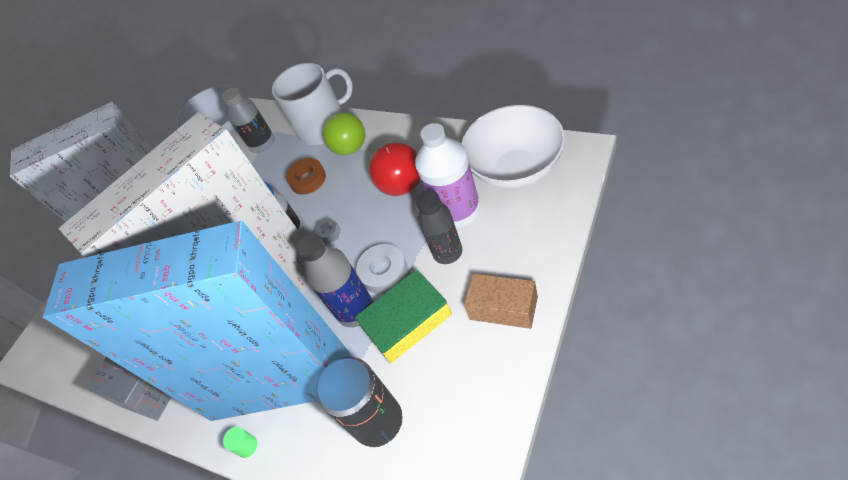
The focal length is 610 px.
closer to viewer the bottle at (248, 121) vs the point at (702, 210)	the bottle at (248, 121)
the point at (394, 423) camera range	70.6 cm
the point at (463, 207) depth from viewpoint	84.2 cm
